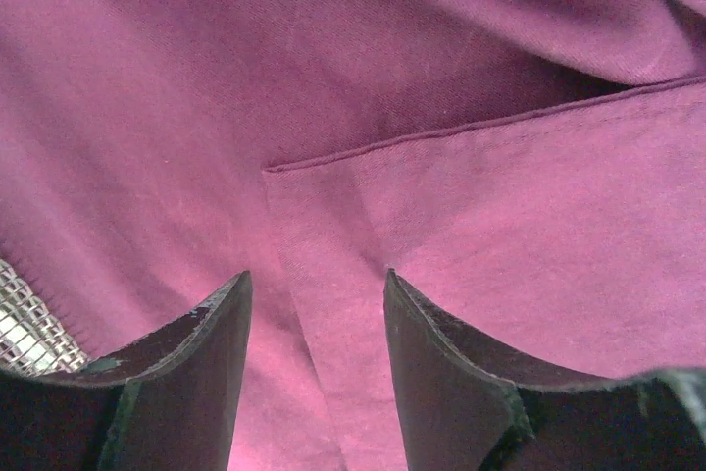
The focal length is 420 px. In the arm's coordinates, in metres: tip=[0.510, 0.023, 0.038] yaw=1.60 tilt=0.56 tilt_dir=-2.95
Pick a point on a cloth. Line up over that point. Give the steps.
Cloth: pixel (123, 127)
Going straight down, the gripper lands at: (321, 263)
Error right in the image ≈ -0.072 m
Error up in the image ≈ 0.051 m
Image right, in the arm's axes = (cos(yaw), sin(yaw)) = (cos(1.60), sin(1.60)) = (-0.029, 1.000)
Image up, in the arm's axes = (-sin(yaw), cos(yaw)) = (-1.000, -0.029)
Move = error right × image right + error up × image up = -0.072 × (-0.029, 1.000) + 0.051 × (-1.000, -0.029) = (-0.049, -0.073) m
Goal = tip + move = (0.510, 0.023) + (-0.049, -0.073) = (0.461, -0.050) m
Distance to move = √((-0.049)² + (-0.073)²) = 0.088 m
Lined up already (within 0.02 m)? 0.088 ≥ 0.02, so no
